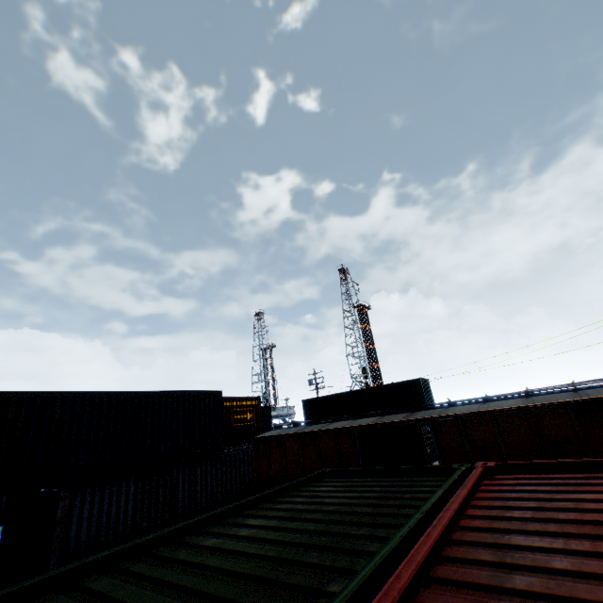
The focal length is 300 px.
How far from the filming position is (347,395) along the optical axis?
92.9 ft

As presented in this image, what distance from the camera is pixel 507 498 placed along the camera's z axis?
10.1 ft

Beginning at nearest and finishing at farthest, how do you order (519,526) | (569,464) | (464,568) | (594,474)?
(464,568) → (519,526) → (594,474) → (569,464)

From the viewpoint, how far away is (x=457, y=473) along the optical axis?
12.7ft

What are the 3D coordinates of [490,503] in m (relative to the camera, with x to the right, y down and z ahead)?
(1.85, 1.98, 2.96)

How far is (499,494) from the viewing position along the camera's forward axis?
3199 mm

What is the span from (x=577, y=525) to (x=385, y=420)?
8.53 meters

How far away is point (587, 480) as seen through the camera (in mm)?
3232

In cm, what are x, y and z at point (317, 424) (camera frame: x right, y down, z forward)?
(71, 528, 1295)

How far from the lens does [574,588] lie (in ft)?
5.12

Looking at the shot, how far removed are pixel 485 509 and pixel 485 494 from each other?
1.48 feet

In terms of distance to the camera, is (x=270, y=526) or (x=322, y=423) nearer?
(x=270, y=526)

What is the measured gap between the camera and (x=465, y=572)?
1.84 meters

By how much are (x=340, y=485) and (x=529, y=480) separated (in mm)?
2478

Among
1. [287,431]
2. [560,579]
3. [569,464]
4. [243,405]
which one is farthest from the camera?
[243,405]

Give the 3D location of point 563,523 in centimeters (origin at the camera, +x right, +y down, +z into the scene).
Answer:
(206, 174, 236)

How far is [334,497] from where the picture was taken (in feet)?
13.4

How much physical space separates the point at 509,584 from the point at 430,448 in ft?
76.4

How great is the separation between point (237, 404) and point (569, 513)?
1957 cm

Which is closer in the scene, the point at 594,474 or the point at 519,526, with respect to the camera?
the point at 519,526

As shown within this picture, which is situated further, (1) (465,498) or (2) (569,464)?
(2) (569,464)

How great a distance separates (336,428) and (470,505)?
8.61 m

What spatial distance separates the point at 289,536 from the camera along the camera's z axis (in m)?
2.82
